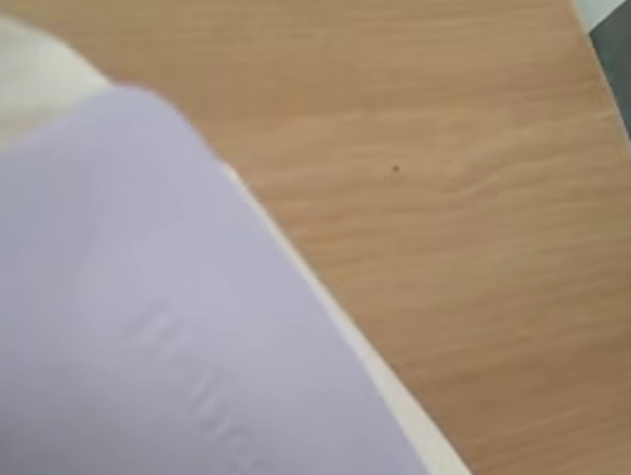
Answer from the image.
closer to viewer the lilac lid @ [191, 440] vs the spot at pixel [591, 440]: the lilac lid @ [191, 440]
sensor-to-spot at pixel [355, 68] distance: 302mm
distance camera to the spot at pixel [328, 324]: 163mm
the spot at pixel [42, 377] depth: 121mm
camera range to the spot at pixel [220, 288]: 150mm
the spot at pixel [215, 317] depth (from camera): 144mm
